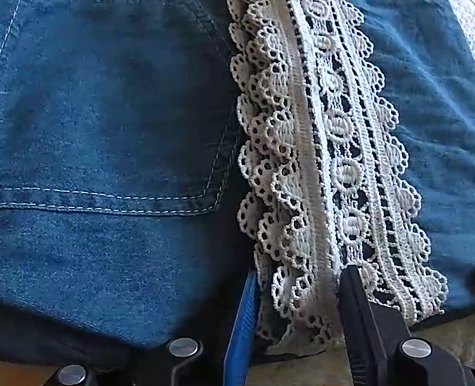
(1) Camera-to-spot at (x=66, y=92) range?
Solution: 0.119 metres
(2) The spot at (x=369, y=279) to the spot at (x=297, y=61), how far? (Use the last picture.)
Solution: 0.086 metres
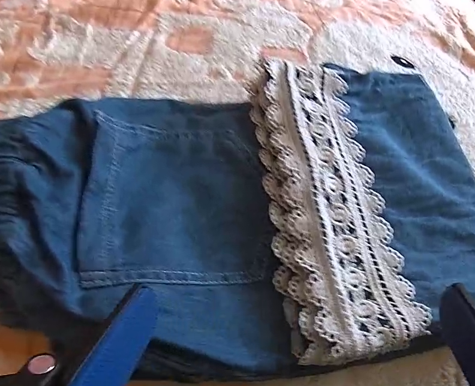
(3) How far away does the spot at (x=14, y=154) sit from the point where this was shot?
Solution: 0.164 metres
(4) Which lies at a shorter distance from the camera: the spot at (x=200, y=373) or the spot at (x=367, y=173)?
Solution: The spot at (x=200, y=373)
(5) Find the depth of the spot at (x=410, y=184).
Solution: 0.231 metres
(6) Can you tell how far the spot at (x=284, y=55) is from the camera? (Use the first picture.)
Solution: 0.135 metres
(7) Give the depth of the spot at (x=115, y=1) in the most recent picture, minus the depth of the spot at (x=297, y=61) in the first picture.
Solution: 0.228 metres
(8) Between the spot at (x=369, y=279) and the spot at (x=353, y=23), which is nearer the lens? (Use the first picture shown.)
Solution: The spot at (x=369, y=279)
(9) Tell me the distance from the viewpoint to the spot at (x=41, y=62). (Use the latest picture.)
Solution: 0.298 metres
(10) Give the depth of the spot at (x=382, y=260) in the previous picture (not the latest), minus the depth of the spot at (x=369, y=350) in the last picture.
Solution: -0.039 metres
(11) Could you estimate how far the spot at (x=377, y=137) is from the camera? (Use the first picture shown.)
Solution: 0.143 metres
